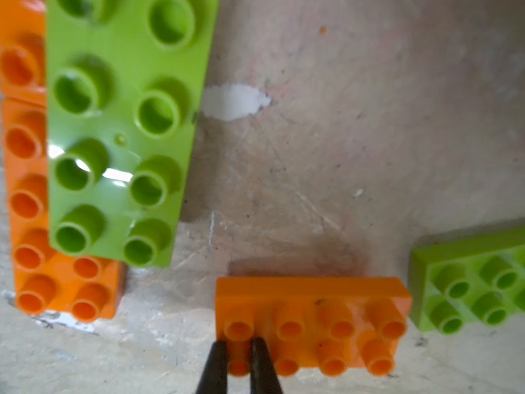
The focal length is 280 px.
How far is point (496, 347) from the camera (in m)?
0.129
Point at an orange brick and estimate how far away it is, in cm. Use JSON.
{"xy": [330, 324], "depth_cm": 8.7}
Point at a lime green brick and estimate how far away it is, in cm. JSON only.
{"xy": [131, 16], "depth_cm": 5.3}
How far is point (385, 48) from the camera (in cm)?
7.5
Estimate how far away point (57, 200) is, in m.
0.068
